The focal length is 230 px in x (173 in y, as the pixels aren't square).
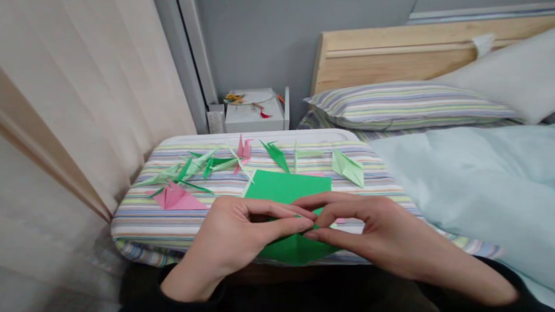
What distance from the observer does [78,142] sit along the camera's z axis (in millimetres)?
292

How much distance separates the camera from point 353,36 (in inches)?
46.05

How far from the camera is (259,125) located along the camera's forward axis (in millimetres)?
917

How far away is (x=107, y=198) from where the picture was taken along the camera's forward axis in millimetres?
352

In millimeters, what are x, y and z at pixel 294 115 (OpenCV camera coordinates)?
(114, -375, 1687)

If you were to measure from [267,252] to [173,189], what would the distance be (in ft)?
0.736

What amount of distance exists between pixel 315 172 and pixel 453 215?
318mm

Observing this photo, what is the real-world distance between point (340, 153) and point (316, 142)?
0.093 meters

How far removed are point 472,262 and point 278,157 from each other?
34.9 centimetres

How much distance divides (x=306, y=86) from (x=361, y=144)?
967 millimetres

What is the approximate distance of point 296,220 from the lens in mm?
211

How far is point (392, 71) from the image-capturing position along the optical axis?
4.233 ft

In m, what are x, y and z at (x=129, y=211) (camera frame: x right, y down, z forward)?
(-0.251, 0.125, 0.355)

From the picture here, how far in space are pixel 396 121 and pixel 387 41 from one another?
0.591m

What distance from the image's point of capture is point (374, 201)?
0.657ft

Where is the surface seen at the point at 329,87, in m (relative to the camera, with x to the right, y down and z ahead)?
(0.265, -0.471, 1.304)

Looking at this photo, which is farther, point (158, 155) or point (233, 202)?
point (158, 155)

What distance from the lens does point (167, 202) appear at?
353 millimetres

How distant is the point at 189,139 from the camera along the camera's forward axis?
0.589 m
